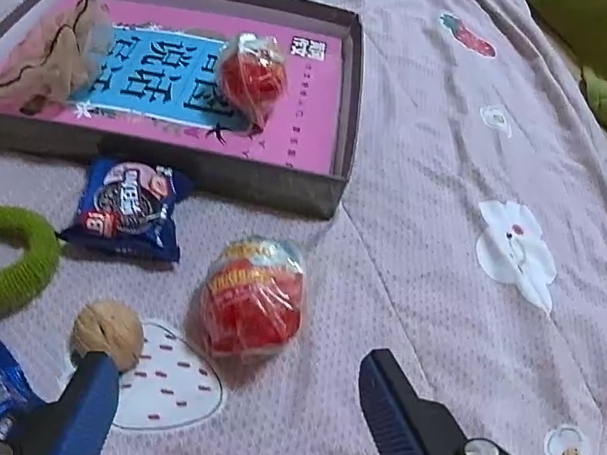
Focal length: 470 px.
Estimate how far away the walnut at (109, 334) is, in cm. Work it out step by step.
Real span ≈ 3.4 cm
Opposite edges: (72, 325), (144, 343)
Span in the image = √((144 - 72)² + (343 - 325)²) = 74 px
Distance from the camera = focal length × real span / span in the image = 470 × 3.4 / 74 = 21.6 cm
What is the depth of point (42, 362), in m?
0.21
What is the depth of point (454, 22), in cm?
46.1
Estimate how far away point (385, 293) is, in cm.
25.7
